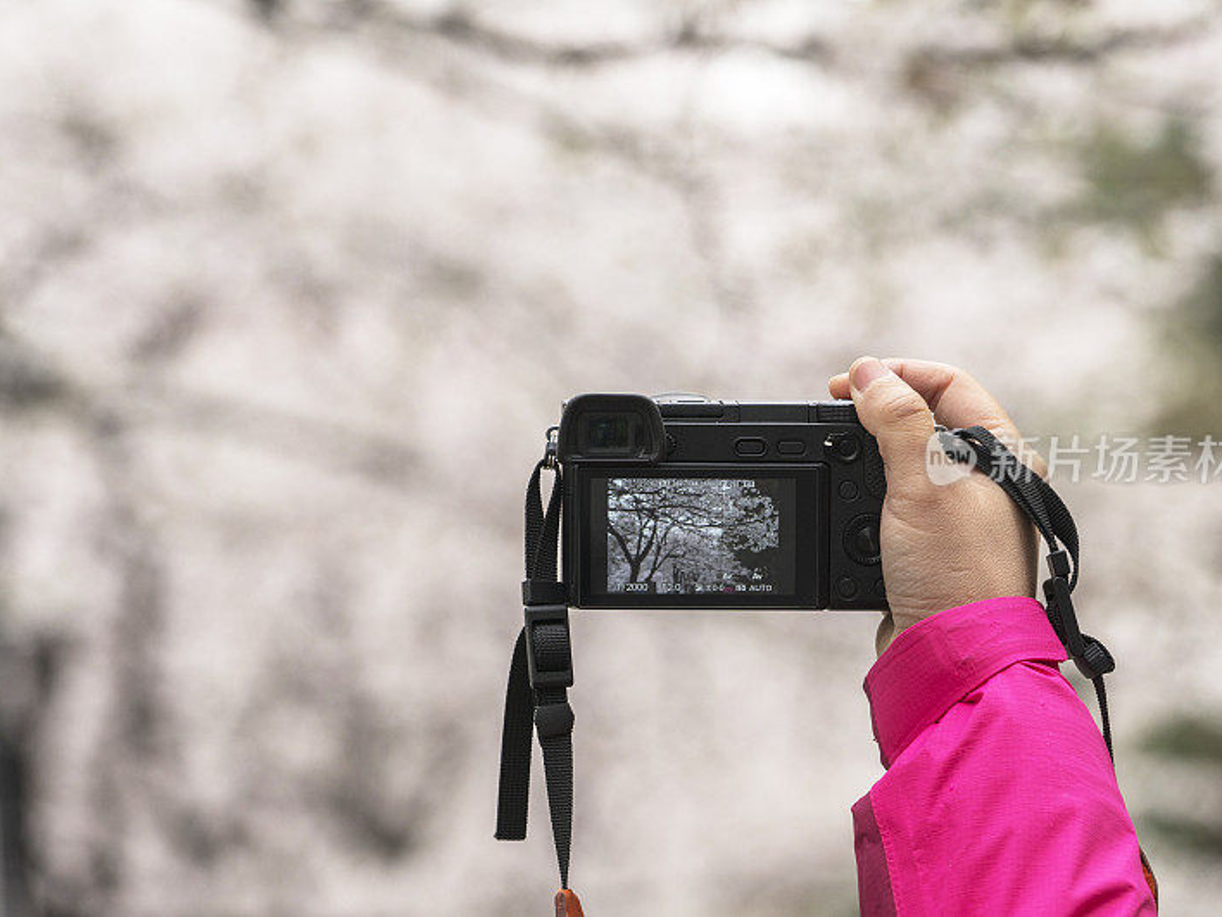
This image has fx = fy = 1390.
the camera actual length: 0.113 m
depth reading for the black camera strap at (539,686): 0.486 m
